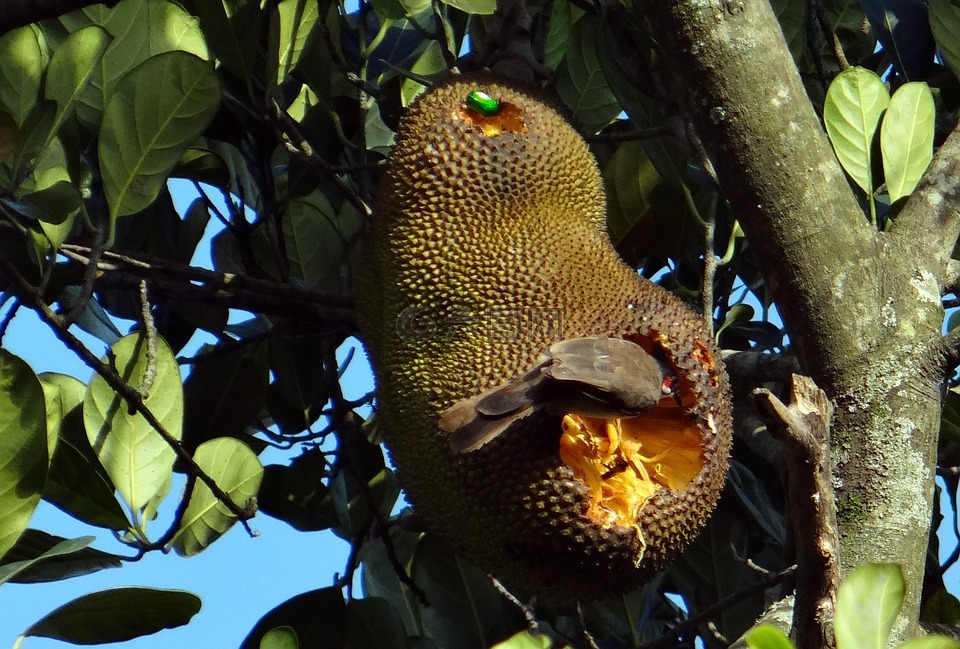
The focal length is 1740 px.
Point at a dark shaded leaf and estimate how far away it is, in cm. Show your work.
Position in the image: (117, 615)
Edge pixels: (23, 633), (199, 603)
Size in the image = √((199 − 23)² + (633 − 603)²) = 179 px
True size ≈ 12.8 cm
Distance = focal length × true size / size in the image = 1740 × 12.8 / 179 = 124.4 cm
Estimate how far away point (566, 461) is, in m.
1.355
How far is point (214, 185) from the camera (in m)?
1.753
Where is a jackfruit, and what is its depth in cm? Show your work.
Position in the image: (494, 319)
Edge pixels: (434, 87), (618, 591)
Size in the image = √((618 − 434)² + (591 − 87)²) = 537 px
True size ≈ 43.3 cm
Distance = focal length × true size / size in the image = 1740 × 43.3 / 537 = 140.3 cm
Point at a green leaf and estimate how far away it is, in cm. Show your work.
Position in the image: (131, 430)
Edge pixels: (133, 512), (137, 334)
Size in the image = √((137 − 133)² + (512 − 334)²) = 178 px
True size ≈ 15.5 cm
Distance = focal length × true size / size in the image = 1740 × 15.5 / 178 = 151.5 cm
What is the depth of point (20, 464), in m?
1.244
